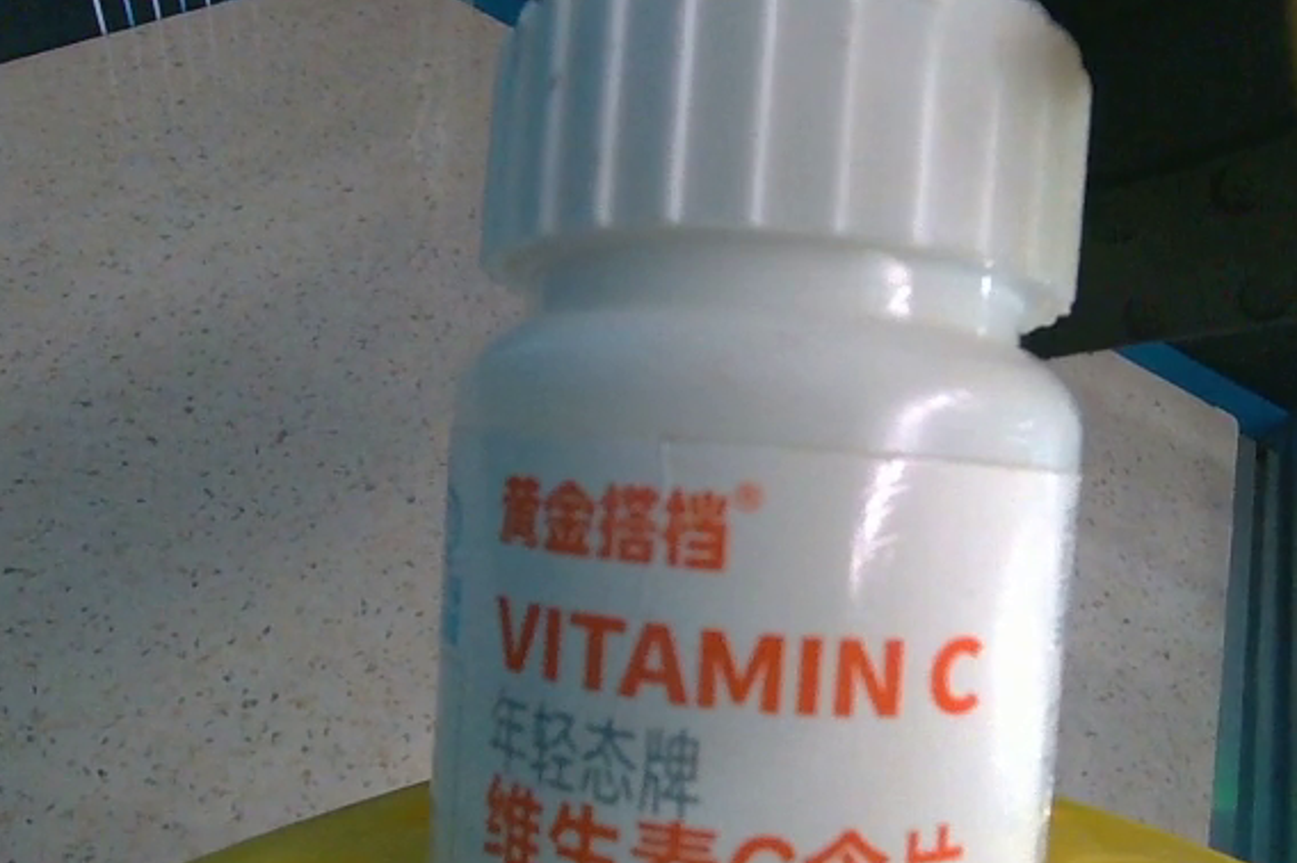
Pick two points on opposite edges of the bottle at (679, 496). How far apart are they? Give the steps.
Real span ≈ 3.7 cm
Edge pixels: (450, 484), (1072, 518)
Span in the image = √((1072 - 450)² + (518 - 484)²) = 623 px
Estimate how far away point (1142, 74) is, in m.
0.113
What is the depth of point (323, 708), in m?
0.305
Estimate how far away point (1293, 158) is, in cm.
10.5
